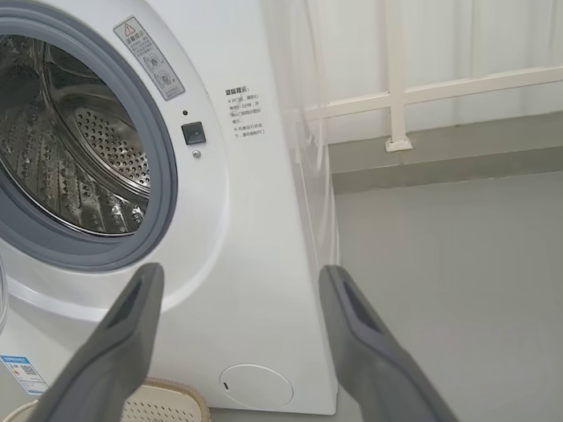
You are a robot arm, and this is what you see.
How far does the camera sit from the spot at pixel (463, 82)? Roughly is fine. 111 cm
Which is further off, the spot at pixel (346, 253) or the spot at pixel (459, 315)? the spot at pixel (346, 253)
Please identify which of the spot at pixel (540, 176) and the spot at pixel (505, 327) is nearest the camera. the spot at pixel (505, 327)
what is distance of the spot at pixel (48, 157) to the camera
Roughly is fine. 68 cm
How much is the distance from the spot at pixel (48, 157) to the spot at pixel (463, 82)? Roughly is fine. 103 cm
The spot at pixel (388, 172) — depth? Roughly is fine. 113 cm
How far apart are the spot at pixel (540, 176) and the spot at pixel (346, 253) in real space, point to point? Roughly is fine. 55 cm
